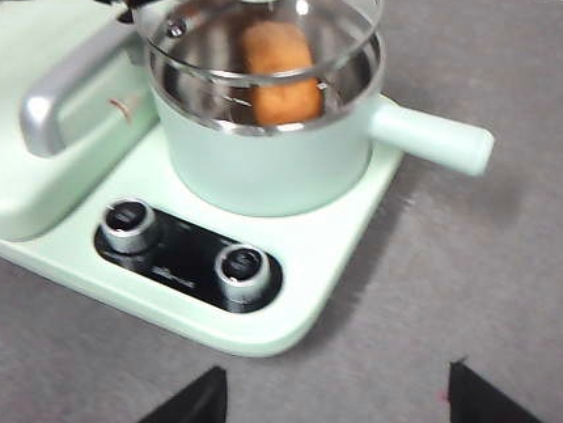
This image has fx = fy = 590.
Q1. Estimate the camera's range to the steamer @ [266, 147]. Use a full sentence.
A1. The steamer @ [266, 147] sits 362 millimetres from the camera.

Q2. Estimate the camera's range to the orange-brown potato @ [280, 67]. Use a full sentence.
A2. The orange-brown potato @ [280, 67] sits 391 millimetres from the camera.

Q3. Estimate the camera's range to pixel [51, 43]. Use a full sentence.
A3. Pixel [51, 43] sits 488 millimetres from the camera.

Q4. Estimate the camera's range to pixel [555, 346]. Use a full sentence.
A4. Pixel [555, 346] sits 407 millimetres from the camera.

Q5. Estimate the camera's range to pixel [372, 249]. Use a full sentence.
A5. Pixel [372, 249] sits 465 millimetres from the camera.

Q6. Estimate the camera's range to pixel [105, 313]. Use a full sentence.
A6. Pixel [105, 313] sits 434 millimetres from the camera.

